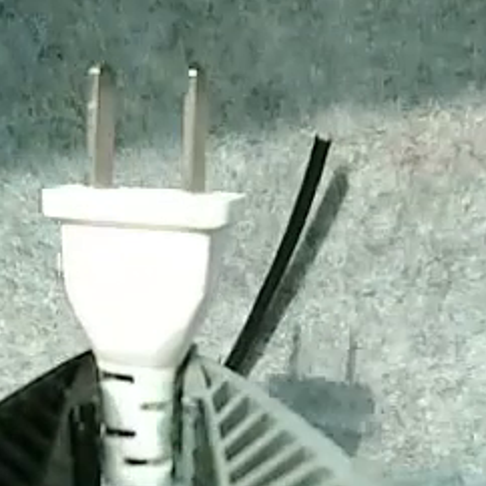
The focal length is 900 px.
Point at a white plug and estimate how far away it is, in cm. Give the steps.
Position in the image: (141, 254)
Edges: (60, 254), (211, 291)
Apparent size = sqrt((211 - 60)**2 + (291 - 254)**2) = 155 px
Actual size ~ 2.2 cm
Depth = focal length * actual size / apparent size = 900 * 2.2 / 155 = 12.8 cm
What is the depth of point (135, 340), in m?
0.13
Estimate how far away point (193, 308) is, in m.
0.13
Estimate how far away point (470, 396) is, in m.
0.20
